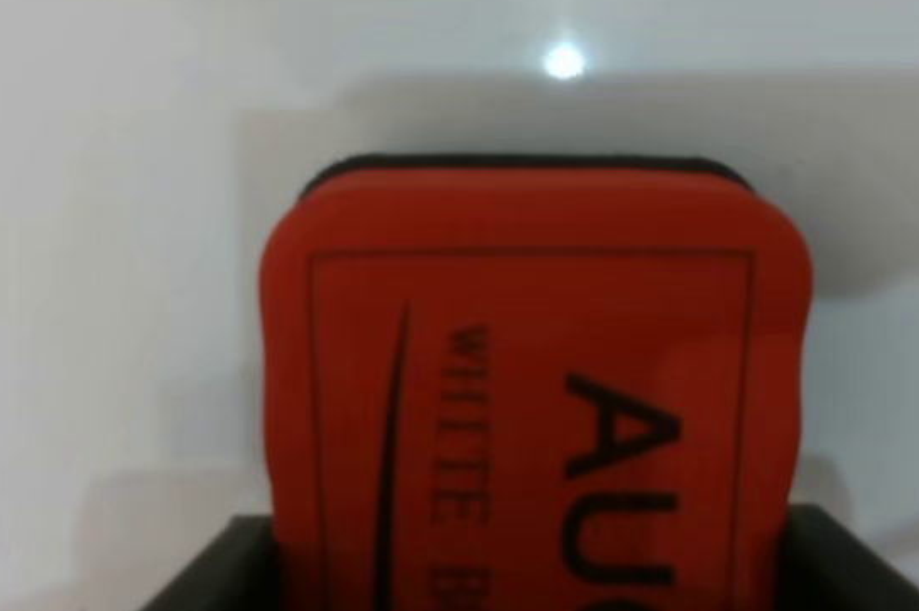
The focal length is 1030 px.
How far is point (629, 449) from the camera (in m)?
0.108
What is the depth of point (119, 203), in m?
0.146
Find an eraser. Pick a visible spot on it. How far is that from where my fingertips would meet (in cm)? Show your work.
Where the fingertips would meet: pixel (520, 557), depth ≈ 12.0 cm
Eraser: pixel (536, 436), depth ≈ 10.8 cm
Forward = object depth − fingertip depth = 10.8 − 12.0 = -1.2 cm
Right of the fingertips ≈ 0.1 cm
Down from the fingertips ≈ -1.6 cm
Straight-line distance = √(forward² + right² + down²) = √((-1.2)² + 0.1² + (-1.6)²) = 2.0 cm
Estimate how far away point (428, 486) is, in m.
0.109
